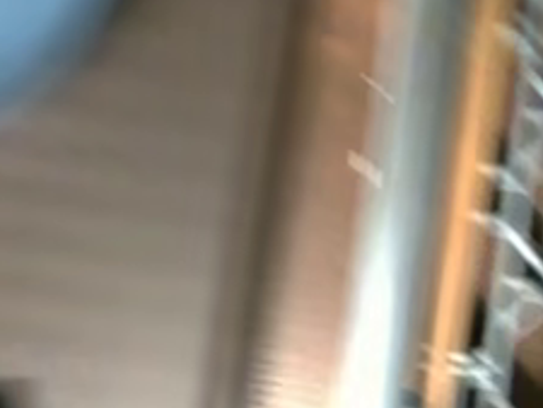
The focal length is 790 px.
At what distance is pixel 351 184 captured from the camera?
0.281m

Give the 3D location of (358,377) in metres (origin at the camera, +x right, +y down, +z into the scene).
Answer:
(0.021, 0.040, 0.185)

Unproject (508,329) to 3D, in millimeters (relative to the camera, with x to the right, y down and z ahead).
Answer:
(80, 42, 262)

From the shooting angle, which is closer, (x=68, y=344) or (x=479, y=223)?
(x=479, y=223)

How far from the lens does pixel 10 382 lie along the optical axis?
30.6 centimetres

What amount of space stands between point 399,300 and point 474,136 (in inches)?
3.59

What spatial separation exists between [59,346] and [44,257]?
0.111 ft

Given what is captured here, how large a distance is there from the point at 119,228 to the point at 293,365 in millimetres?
82

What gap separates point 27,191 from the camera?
0.304 m

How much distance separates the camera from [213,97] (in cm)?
29.0

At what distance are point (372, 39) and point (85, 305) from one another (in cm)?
14.5

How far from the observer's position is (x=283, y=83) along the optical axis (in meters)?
0.285

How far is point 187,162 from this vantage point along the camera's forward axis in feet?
0.959

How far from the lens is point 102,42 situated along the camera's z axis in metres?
0.298

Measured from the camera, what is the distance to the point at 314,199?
28.4cm

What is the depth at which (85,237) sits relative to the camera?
0.300 meters

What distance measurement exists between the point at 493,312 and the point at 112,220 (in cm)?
14.2

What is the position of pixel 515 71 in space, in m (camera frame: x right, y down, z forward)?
(0.084, -0.046, 0.262)

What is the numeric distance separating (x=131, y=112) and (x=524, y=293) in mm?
156
